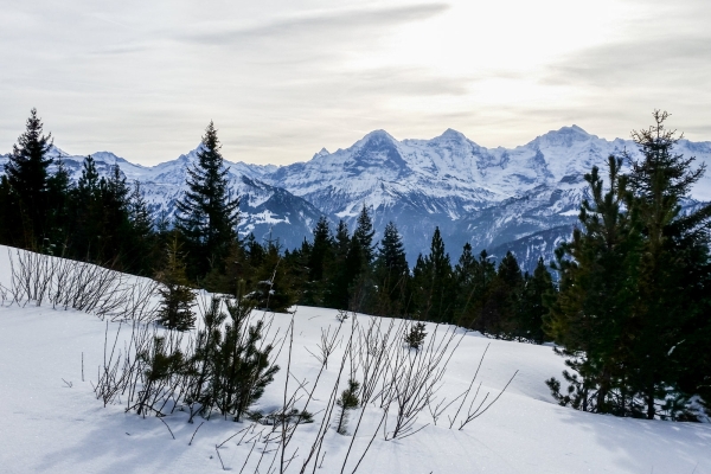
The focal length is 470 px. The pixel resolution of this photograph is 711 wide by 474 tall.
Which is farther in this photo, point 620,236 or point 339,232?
point 339,232

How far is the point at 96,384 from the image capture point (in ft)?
10.7

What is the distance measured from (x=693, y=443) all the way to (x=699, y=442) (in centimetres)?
22

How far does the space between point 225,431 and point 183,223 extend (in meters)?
24.8

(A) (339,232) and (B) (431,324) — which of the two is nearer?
(B) (431,324)

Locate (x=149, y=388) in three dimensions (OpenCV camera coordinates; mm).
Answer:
(-1247, 917, 2865)

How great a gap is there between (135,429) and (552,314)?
8.51 meters

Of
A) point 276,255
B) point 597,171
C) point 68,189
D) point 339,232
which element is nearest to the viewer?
point 597,171

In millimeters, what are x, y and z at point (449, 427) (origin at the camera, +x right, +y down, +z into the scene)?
(750, 1513, 3758)

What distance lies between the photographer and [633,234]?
319 inches

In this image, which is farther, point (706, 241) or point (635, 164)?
point (635, 164)

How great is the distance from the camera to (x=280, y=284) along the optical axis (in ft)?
46.2

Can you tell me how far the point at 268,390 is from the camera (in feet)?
12.5

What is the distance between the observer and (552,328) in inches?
368

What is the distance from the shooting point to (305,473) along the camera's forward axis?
8.27 feet

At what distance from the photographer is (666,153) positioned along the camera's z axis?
694 inches

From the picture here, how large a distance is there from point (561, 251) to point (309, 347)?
5608 mm

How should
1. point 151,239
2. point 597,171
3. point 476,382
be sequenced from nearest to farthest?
point 476,382 < point 597,171 < point 151,239

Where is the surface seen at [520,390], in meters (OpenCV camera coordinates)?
(3.21, 2.98, 9.18)

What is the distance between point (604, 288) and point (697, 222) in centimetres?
390

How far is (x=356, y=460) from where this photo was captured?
2803 millimetres

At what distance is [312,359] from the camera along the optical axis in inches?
220

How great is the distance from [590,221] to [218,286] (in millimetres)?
11499
